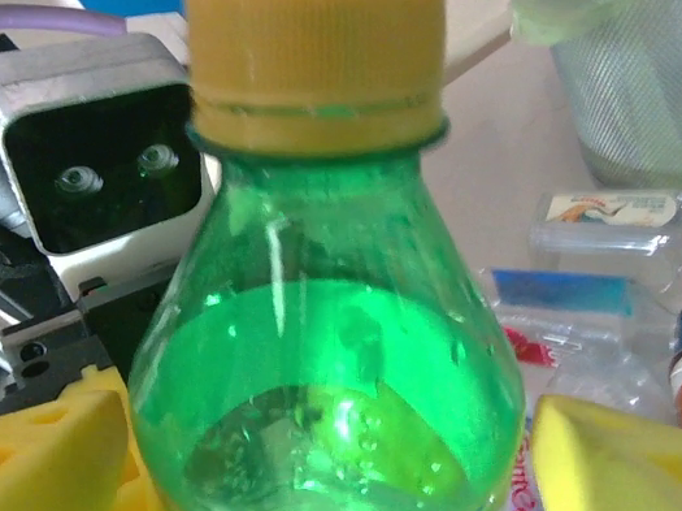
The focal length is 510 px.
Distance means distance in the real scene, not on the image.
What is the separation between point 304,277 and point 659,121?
34.9cm

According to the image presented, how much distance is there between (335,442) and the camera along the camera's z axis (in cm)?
6.7

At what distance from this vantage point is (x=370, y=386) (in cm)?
6.7

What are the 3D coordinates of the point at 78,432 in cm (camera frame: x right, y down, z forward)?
(-4.0, 2.7, 7.7)

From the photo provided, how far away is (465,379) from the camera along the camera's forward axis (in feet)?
0.235

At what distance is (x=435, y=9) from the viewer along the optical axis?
0.210 feet

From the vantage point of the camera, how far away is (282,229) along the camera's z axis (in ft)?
0.218

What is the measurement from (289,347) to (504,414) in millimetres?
34

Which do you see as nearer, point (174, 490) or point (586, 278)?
point (174, 490)

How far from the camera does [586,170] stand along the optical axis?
471mm

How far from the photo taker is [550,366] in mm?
353

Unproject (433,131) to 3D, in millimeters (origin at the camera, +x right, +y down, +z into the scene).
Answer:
(12, -17, 69)

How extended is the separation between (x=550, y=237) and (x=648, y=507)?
32.2 centimetres

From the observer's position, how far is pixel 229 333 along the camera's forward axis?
6.9cm

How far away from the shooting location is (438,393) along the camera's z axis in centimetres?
6.9

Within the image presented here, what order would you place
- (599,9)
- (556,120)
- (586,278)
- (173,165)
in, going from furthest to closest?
(556,120), (586,278), (599,9), (173,165)

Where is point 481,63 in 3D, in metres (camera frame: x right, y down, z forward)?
(0.195, -0.268, 0.705)

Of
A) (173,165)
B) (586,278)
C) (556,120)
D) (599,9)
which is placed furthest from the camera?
(556,120)

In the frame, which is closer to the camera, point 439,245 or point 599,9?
point 439,245

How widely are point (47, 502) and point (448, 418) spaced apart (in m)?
0.056

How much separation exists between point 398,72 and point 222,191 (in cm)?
2.9

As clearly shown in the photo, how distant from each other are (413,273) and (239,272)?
0.077 feet

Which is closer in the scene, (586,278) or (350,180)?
(350,180)
